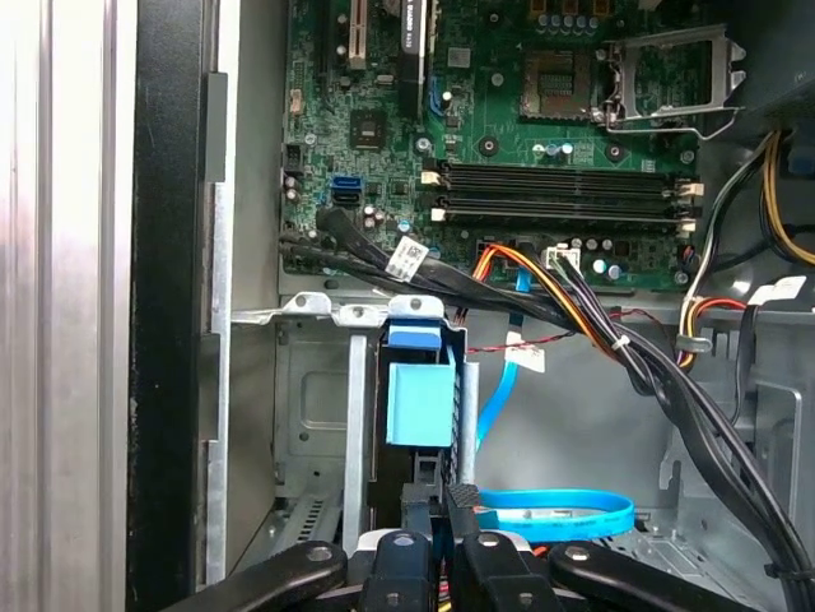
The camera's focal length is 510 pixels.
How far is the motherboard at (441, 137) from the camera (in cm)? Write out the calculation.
True span: about 24.2 cm
Endpoints: (286, 131), (697, 148)
Apparent span = sqrt((697 - 286)^2 + (148 - 131)^2) = 411 px
Distance = focal length * true span / apparent span = 510 * 24.2 / 411 = 30.0 cm
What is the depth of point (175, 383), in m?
0.14
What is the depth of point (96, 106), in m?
0.32
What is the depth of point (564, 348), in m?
0.32
